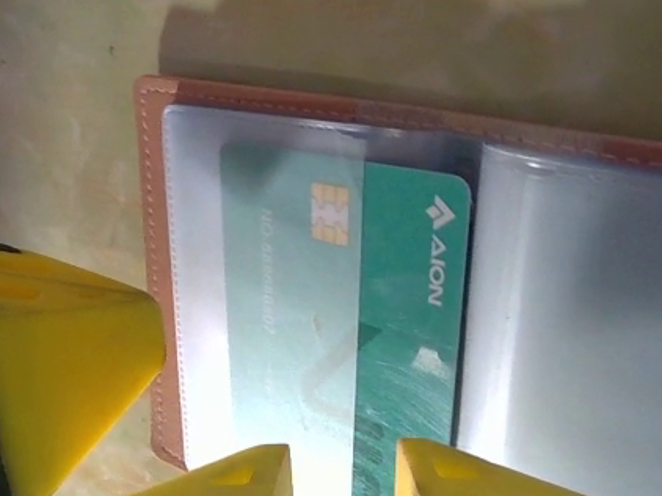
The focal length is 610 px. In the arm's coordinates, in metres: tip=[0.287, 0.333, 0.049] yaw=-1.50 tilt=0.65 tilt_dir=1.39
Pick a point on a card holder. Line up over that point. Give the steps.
Card holder: at (643, 371)
Spot straight below the gripper: (420, 400)
Error right in the image: about 0.036 m
Error up in the image: about 0.017 m
Image right, in the arm's axes = (cos(yaw), sin(yaw)) = (cos(-1.50), sin(-1.50)) = (0.071, -0.997)
Image up, in the arm's axes = (-sin(yaw), cos(yaw)) = (0.997, 0.071)
Move = error right * image right + error up * image up = 0.036 * (0.071, -0.997) + 0.017 * (0.997, 0.071) = (0.020, -0.035) m
New position = tip + move = (0.287, 0.333) + (0.020, -0.035) = (0.307, 0.298) m
Distance to move = sqrt(0.020^2 + (-0.035)^2) = 0.040 m
Lined up before moving (within 0.02 m)? 0.040 >= 0.02, so no
